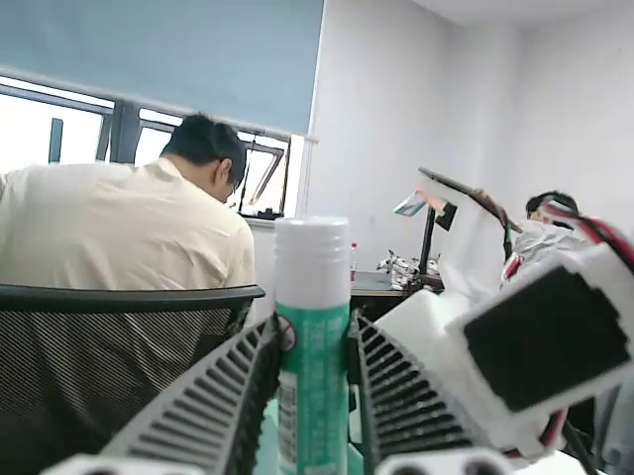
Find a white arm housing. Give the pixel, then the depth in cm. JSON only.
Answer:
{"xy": [540, 341], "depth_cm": 12.8}

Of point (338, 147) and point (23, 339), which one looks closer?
point (23, 339)

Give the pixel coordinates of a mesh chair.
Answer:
[100, 337]

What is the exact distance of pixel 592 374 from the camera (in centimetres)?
12.1

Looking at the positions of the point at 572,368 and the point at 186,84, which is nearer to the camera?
the point at 572,368

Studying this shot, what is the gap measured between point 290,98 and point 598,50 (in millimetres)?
1964

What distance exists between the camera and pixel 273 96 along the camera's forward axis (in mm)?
2843

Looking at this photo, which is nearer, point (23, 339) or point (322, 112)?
point (23, 339)

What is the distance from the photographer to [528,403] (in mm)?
130

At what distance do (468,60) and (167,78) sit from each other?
223.7cm

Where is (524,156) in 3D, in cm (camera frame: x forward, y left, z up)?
(317.1, -146.3, 57.6)

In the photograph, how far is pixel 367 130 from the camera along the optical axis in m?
3.212

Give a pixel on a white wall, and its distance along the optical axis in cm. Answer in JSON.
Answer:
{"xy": [396, 119], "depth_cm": 330.6}

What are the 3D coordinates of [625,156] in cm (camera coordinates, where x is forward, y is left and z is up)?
(261.8, -180.2, 47.7)

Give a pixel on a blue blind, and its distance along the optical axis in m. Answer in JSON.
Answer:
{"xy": [159, 50], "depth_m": 2.529}

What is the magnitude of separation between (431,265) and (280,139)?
50.92 inches

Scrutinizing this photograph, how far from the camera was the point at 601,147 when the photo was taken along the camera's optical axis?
8.976 ft

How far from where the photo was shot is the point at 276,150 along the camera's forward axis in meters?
3.025

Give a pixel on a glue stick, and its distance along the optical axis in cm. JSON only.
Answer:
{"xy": [312, 367], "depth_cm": 11.8}

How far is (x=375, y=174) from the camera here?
10.725 ft

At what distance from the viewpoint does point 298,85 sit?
114.21 inches

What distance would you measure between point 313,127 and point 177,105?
2.929 ft

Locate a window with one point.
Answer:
[59, 139]
